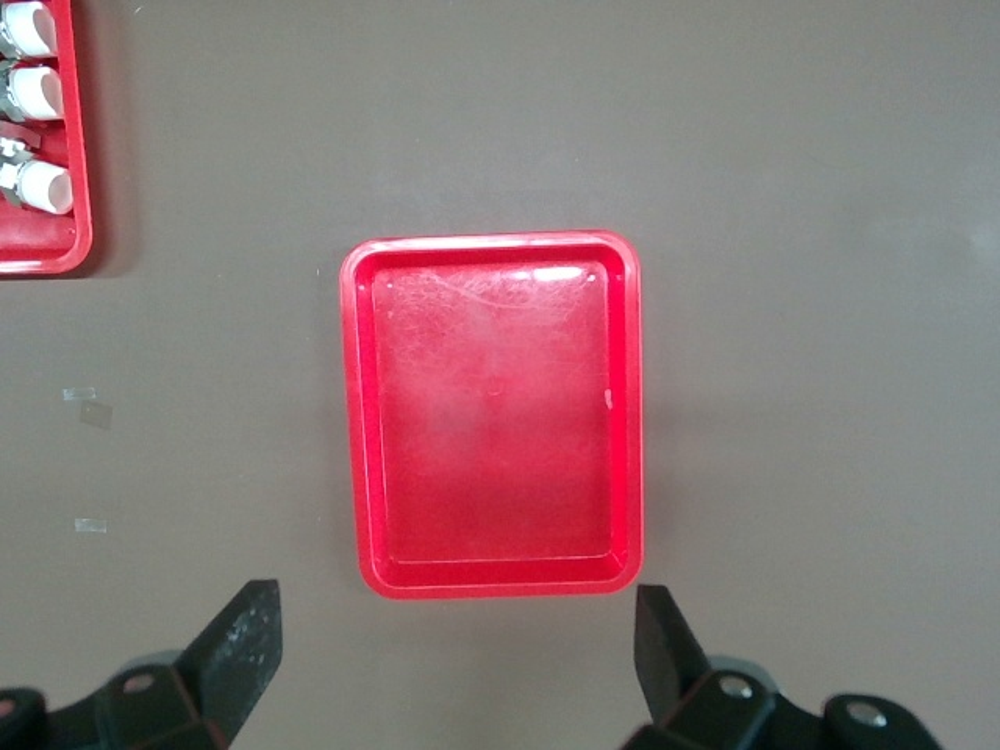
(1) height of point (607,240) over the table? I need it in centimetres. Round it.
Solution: 2 centimetres
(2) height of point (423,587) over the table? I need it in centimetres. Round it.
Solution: 3 centimetres
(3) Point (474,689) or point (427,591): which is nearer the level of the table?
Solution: point (474,689)
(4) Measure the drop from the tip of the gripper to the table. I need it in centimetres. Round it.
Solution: 41 centimetres
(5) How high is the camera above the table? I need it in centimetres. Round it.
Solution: 57 centimetres
